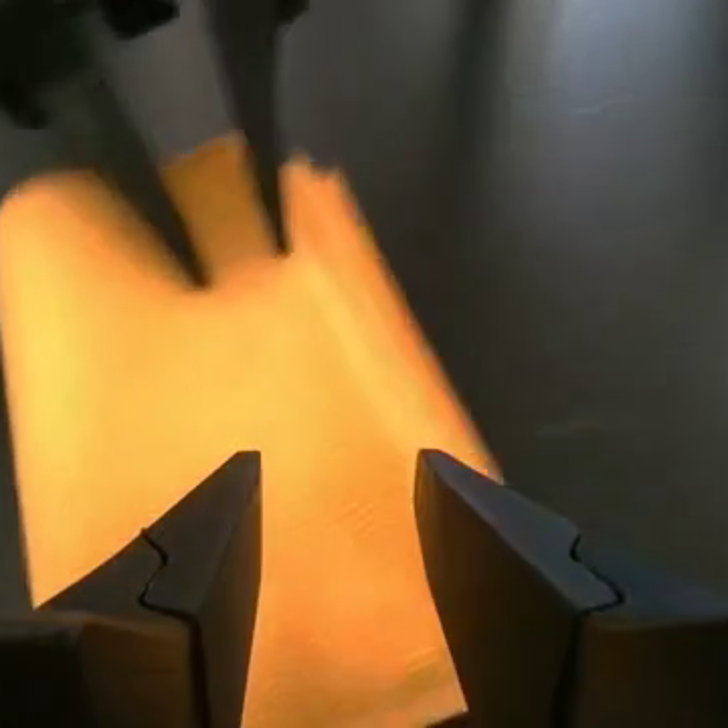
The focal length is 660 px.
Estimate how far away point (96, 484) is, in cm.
15.4
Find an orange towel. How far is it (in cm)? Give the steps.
Location: (166, 375)
Opposite edges: (17, 469), (463, 415)
Size in pixels = √((463 − 17)² + (469 − 415)²) = 449 px
Actual size ≈ 11.3 cm
Distance from the camera = focal length × actual size / size in pixels = 660 × 11.3 / 449 = 16.6 cm
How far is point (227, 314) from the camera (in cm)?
17.4
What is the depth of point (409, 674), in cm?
12.8
